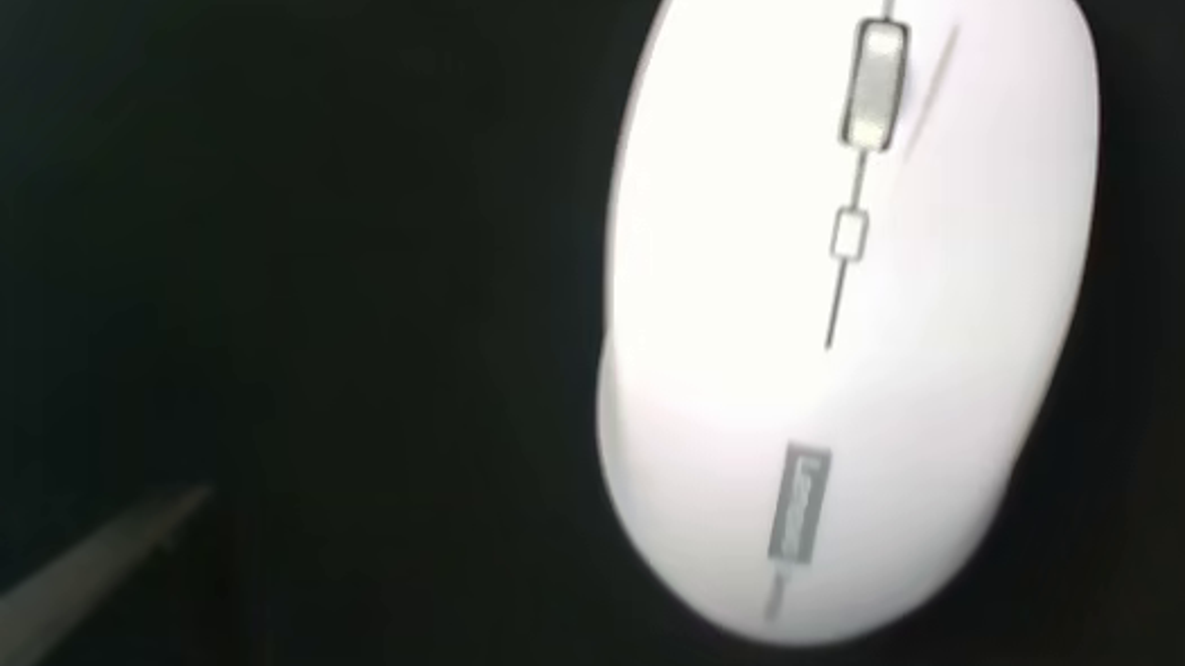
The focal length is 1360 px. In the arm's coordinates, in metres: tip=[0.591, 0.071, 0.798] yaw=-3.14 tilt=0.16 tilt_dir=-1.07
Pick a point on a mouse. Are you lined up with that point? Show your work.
Mouse: pixel (847, 272)
Spot straight below the gripper: (781, 361)
Error right in the picture ≈ 0.008 m
Error up in the picture ≈ 0.010 m
Picture right, in the arm's axes = (cos(yaw), sin(yaw)) = (cos(-3.14), sin(-3.14)) = (-1.000, -0.002)
Picture up, in the arm's axes = (-sin(yaw), cos(yaw)) = (0.002, -1.000)
Move = error right × picture right + error up × picture up = 0.008 × (-1.000, -0.002) + 0.010 × (0.002, -1.000) = (-0.008, -0.010) m
Goal = tip + move = (0.591, 0.071) + (-0.008, -0.010) = (0.583, 0.061) m
Length of the move = √((-0.008)² + (-0.010)²) = 0.013 m
Lined up (within 0.02 m)? 0.013 < 0.02, so yes
